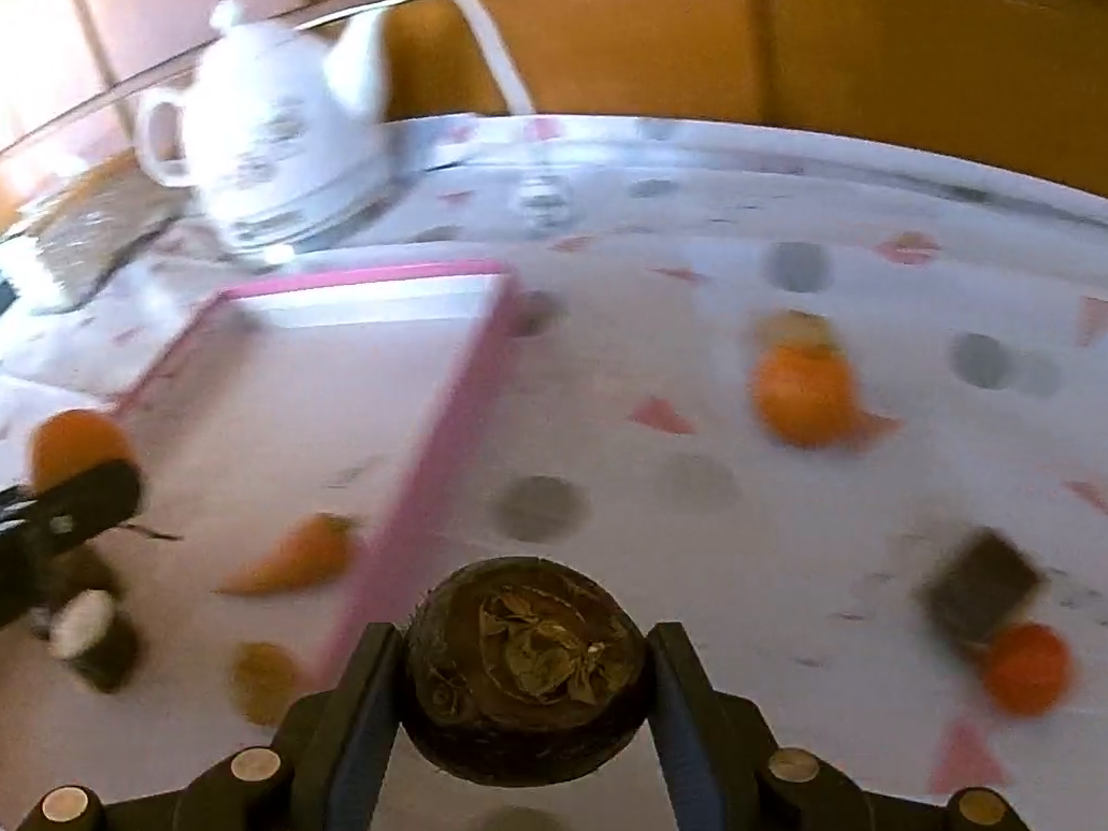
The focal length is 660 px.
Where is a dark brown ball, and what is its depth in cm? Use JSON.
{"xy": [527, 678], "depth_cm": 10.3}
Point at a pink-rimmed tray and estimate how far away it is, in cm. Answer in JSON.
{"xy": [342, 392], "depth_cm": 29.9}
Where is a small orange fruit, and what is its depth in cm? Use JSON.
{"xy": [1029, 663], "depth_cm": 13.8}
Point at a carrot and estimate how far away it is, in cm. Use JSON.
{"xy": [318, 547], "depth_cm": 21.6}
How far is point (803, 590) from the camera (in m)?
0.19
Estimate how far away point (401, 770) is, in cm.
17.4
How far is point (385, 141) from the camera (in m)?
0.45
